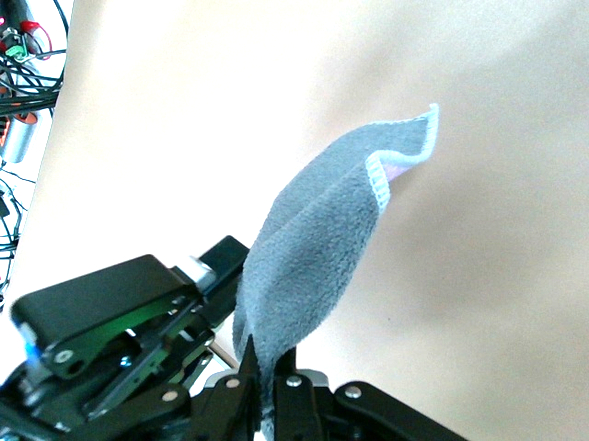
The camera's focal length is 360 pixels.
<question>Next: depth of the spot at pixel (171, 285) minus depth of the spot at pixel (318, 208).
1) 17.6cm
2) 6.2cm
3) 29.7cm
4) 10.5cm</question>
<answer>2)</answer>
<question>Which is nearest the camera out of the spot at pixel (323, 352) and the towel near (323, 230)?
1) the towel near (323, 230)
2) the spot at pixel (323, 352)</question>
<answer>1)</answer>
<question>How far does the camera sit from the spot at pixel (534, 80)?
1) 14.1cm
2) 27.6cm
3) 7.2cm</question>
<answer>2)</answer>
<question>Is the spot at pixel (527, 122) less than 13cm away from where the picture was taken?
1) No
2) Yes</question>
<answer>1)</answer>
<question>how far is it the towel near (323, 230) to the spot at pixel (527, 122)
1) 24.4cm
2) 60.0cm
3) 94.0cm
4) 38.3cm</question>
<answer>1)</answer>
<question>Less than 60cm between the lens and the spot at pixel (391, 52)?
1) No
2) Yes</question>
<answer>2)</answer>
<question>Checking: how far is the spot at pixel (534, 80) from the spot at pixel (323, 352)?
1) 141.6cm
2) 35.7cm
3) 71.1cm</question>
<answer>2)</answer>
